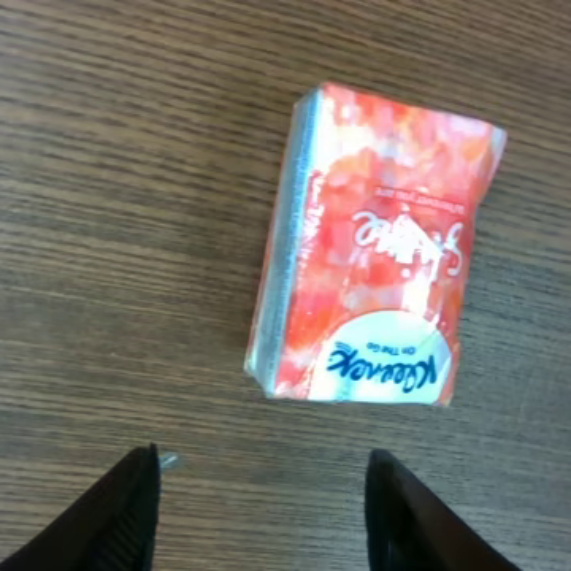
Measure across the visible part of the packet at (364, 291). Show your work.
Real size ≈ 7.1 cm
Opposite edges: (342, 400), (404, 105)
Size in pixels = √((404 − 342)² + (400 − 105)²) = 301 px
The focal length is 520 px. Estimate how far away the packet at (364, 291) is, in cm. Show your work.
Depth = focal length × real size ÷ size in pixels = 520 × 7.1 ÷ 301 = 12.3 cm
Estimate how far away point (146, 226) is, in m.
0.14
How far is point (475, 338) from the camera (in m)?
0.16
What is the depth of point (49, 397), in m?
0.14
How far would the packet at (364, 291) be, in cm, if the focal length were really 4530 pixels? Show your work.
Depth = focal length × real size ÷ size in pixels = 4530 × 7.1 ÷ 301 = 106.9 cm
